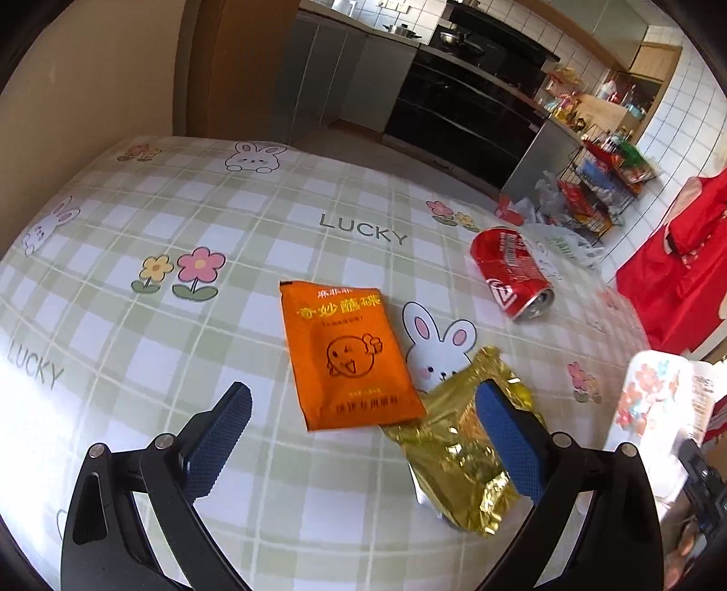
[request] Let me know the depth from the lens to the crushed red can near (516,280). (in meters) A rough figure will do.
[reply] Somewhere near 0.25 meters.
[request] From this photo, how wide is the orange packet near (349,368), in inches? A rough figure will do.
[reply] roughly 3 inches
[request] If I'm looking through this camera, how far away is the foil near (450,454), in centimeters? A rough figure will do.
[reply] Looks like 15 centimeters.
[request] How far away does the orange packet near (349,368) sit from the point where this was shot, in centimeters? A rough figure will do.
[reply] Looks like 17 centimeters.
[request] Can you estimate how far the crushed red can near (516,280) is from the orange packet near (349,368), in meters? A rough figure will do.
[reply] It's about 0.19 meters.
